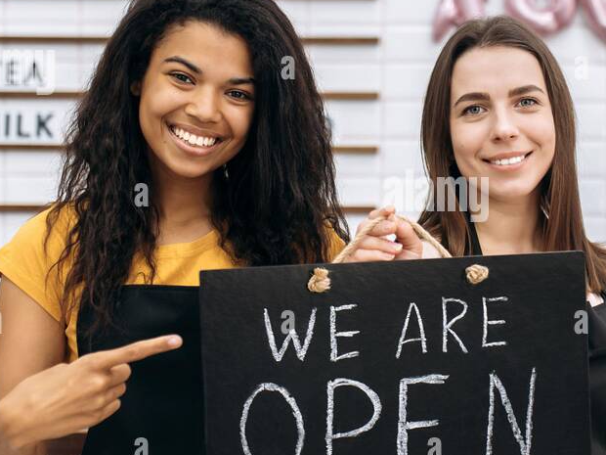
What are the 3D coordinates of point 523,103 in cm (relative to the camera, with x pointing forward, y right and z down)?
(133, 31, -17)

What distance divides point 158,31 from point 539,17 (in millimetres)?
1937

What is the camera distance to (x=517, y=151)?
4.30 ft

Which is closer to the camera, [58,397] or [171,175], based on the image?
[58,397]

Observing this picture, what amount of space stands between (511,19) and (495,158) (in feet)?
0.69

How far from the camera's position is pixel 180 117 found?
1.33 m

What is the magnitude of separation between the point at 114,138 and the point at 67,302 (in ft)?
0.76

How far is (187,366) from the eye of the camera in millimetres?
1345

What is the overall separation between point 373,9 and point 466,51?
1814 mm

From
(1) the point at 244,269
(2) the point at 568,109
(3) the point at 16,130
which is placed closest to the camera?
(1) the point at 244,269

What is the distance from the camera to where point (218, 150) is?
1.35 metres

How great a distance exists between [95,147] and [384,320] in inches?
19.4

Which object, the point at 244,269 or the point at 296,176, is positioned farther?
the point at 296,176

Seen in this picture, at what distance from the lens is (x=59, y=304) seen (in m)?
1.35

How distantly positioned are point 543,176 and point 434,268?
0.99ft

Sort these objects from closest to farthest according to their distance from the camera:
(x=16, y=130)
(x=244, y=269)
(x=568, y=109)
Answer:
(x=244, y=269)
(x=568, y=109)
(x=16, y=130)

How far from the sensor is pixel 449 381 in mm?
1181

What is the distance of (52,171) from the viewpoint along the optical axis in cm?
295

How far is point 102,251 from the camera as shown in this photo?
135cm

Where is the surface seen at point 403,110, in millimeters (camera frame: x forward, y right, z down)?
(3141, 325, -380)

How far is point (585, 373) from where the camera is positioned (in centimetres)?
118

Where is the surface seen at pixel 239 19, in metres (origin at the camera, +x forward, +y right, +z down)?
(1.35, -0.08, -0.28)

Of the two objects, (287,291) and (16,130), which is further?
(16,130)
